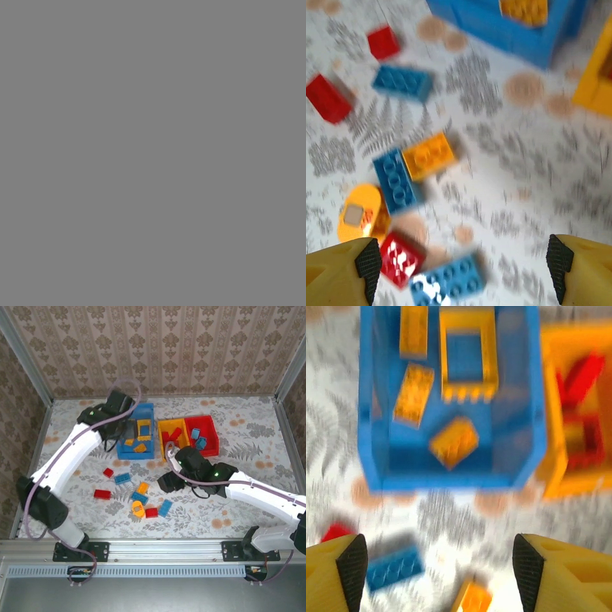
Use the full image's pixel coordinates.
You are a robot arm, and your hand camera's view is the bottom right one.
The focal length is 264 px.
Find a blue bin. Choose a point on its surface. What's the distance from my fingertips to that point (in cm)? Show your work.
Where the fingertips would meet: at (440, 546), depth ≈ 9.4 cm
Blue bin: at (453, 480), depth ≈ 26.1 cm
Forward = object depth - fingertip depth = 26.1 - 9.4 = 16.7 cm
Right of the fingertips ≈ 1.6 cm
Down from the fingertips ≈ -0.4 cm
Straight-line distance = sqrt(forward^2 + right^2 + down^2) = sqrt(16.7^2 + 1.6^2 + (-0.4)^2) = 16.8 cm
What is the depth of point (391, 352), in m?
0.320
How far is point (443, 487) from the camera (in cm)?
26.2
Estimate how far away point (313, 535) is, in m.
0.300
